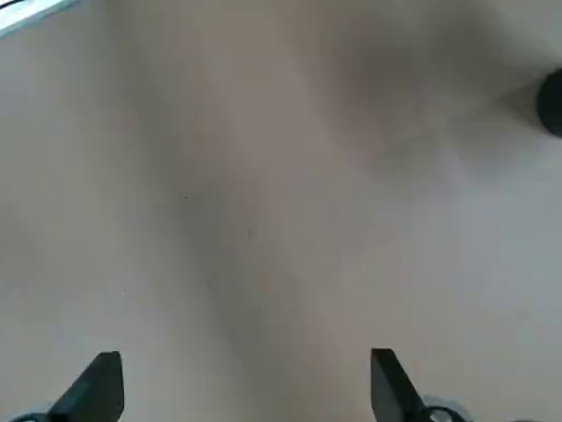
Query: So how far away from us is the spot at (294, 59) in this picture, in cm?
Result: About 56.2 centimetres
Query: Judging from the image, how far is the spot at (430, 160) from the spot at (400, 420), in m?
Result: About 0.503 metres
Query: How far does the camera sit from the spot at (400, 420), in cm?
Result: About 10.8 centimetres
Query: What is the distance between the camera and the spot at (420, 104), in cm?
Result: About 56.1 centimetres
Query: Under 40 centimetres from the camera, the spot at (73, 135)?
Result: No
